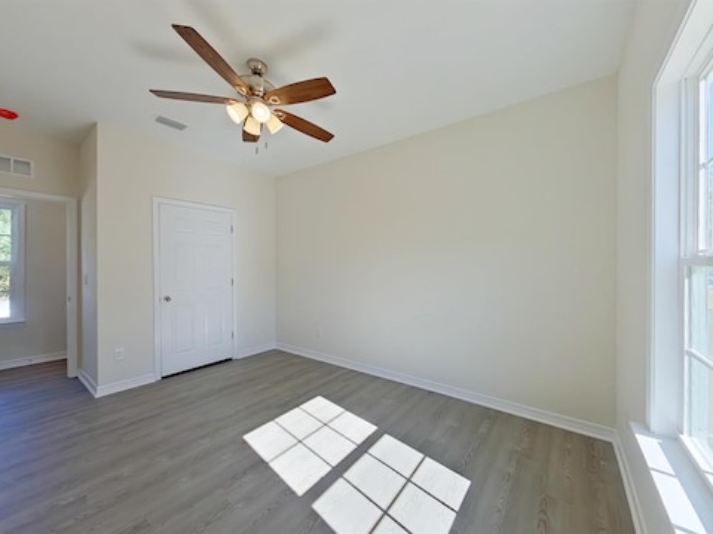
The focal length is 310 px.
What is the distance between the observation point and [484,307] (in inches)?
105

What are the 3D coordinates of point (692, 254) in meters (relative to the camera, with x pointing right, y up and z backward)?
(1.42, 0.05, -1.20)

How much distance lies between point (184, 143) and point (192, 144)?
0.24 ft

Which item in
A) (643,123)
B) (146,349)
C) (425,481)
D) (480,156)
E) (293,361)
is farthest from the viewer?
(293,361)

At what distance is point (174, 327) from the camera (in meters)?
3.72

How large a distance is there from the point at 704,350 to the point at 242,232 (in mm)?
4426

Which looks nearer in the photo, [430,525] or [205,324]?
[430,525]

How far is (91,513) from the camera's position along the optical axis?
1.68 metres

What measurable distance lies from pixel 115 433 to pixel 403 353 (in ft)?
8.04

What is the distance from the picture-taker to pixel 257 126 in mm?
2311

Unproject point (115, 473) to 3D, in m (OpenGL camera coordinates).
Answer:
(-1.43, -1.25, -1.99)

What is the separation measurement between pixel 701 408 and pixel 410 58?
94.7 inches

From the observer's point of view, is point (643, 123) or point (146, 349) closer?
point (643, 123)

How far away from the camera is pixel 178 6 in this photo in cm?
177

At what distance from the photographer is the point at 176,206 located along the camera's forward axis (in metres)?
3.70

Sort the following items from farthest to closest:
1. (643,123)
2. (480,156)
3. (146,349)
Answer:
1. (146,349)
2. (480,156)
3. (643,123)

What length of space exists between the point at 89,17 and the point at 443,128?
2.57 m

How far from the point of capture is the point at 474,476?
1.80m

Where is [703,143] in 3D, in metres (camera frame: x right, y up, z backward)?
(1.42, 0.51, -1.16)

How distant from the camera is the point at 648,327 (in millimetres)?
1370

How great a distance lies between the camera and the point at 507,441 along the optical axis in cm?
213

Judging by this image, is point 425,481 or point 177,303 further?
point 177,303

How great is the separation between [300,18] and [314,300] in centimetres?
306
